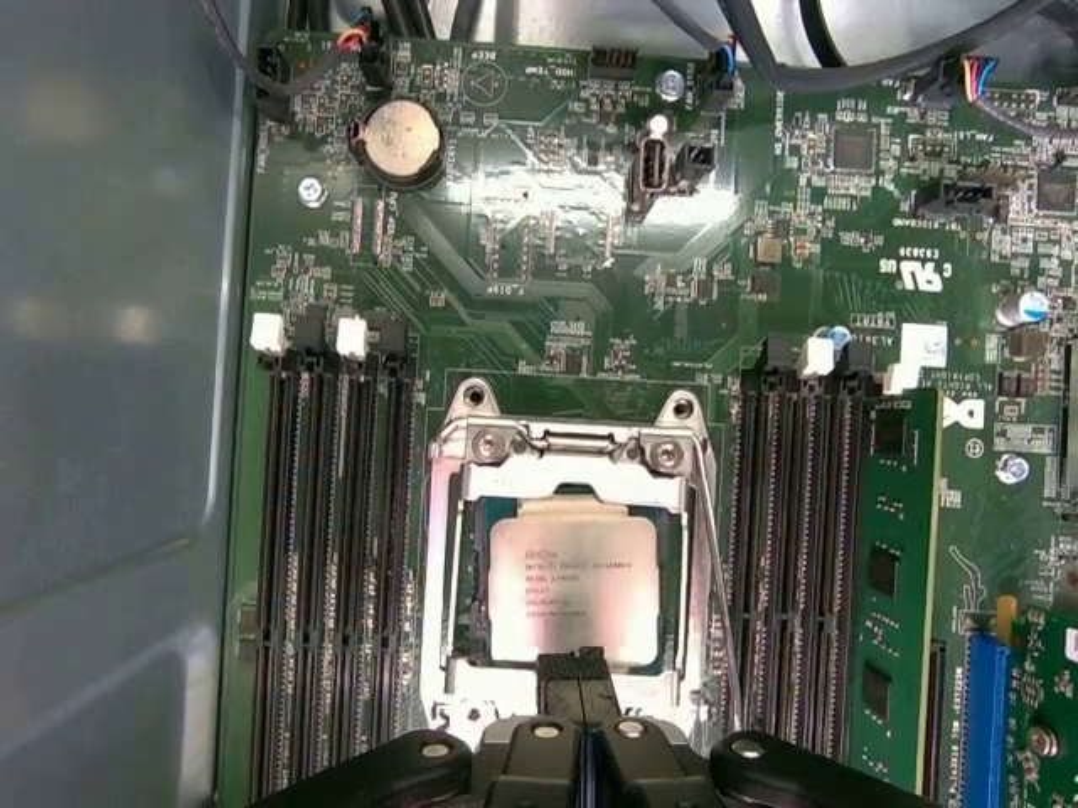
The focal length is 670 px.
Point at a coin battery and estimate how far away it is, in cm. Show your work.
Location: (401, 138)
Edges: (375, 106), (430, 186)
Apparent span = √((430 - 375)² + (186 - 106)²) = 97 px
True span ≈ 2.4 cm
Distance from the camera = focal length · true span / apparent span = 670 · 2.4 / 97 = 16.6 cm
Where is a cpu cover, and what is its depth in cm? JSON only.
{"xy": [452, 574], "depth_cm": 17.4}
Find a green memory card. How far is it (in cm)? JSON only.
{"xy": [885, 574], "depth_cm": 16.3}
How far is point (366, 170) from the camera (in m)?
0.18
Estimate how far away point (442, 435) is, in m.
0.17
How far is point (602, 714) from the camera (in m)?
0.12
